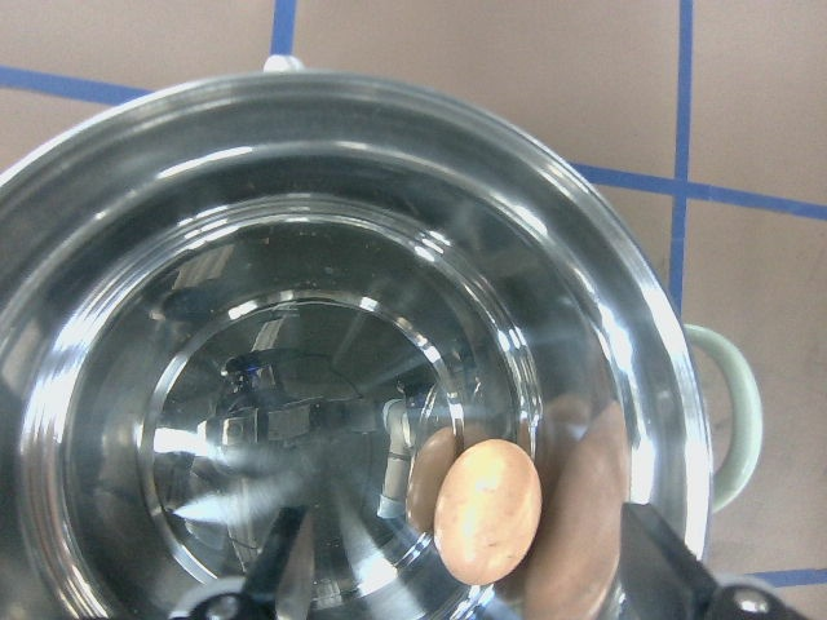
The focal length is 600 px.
### Could you tell me how far to the left or right the egg at (489,500) is from the fingers? (in cm) Tell me briefly.
Maybe 1.7 centimeters to the right.

### How far must you still advance to be level with the egg at (489,500)? (in cm) Tell me briefly.
Around 7.9 centimeters to go.

